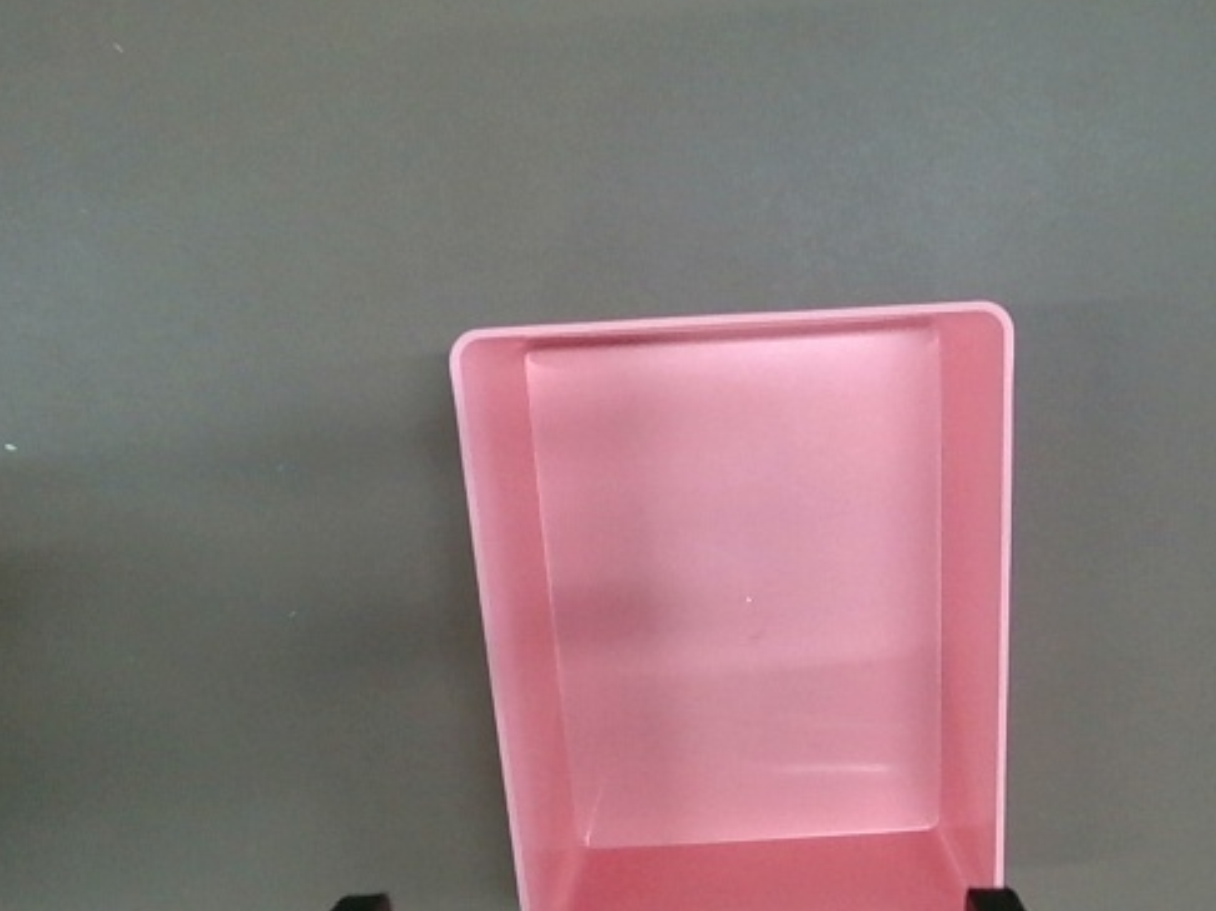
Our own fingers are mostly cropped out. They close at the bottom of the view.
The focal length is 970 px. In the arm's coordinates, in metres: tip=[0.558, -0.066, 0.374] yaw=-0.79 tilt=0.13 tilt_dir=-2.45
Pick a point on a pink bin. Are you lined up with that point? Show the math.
Pink bin: pixel (742, 515)
Where the gripper would land: (725, 497)
Offset right in the picture ≈ 0.009 m
Offset up in the picture ≈ -0.010 m
Picture right, in the arm's axes = (cos(yaw), sin(yaw)) = (cos(-0.79), sin(-0.79)) = (0.704, -0.710)
Picture up, in the arm's axes = (-sin(yaw), cos(yaw)) = (0.710, 0.704)
Move = offset right × picture right + offset up × picture up = 0.009 × (0.704, -0.710) + (-0.010) × (0.710, 0.704) = (-0.001, -0.013) m
Target = tip + move = (0.558, -0.066) + (-0.001, -0.013) = (0.557, -0.079) m
Length of the move = √((-0.001)² + (-0.013)²) = 0.013 m
Lined up (within 0.02 m)? 0.013 < 0.02, so yes
